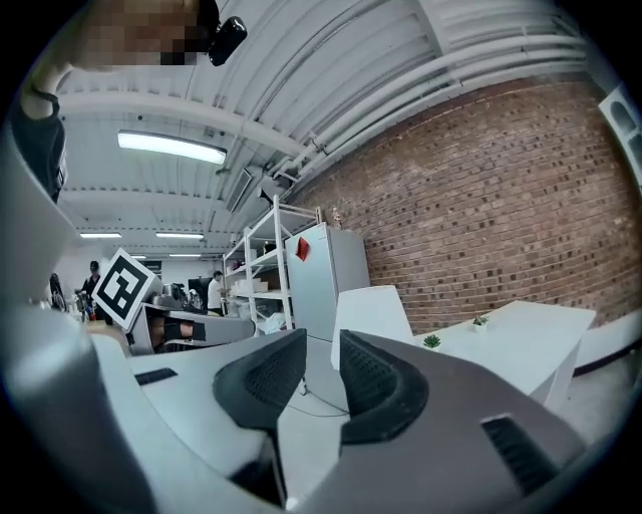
The lamp at <371, 308> has a depth from the camera of 0.326m.
Pixel <260, 204> is farther from the camera than pixel <346, 268> by 1.651m.
Measured from the camera, pixel <266, 121> is 1.411m away.
Measured from the camera, the farther of pixel <417, 343> and pixel <418, 216> is pixel <418, 216>.
In camera coordinates, pixel <316, 184> has a depth of 2.061m.
Seen from the camera, pixel <405, 328> lies at a depth of 0.311m.
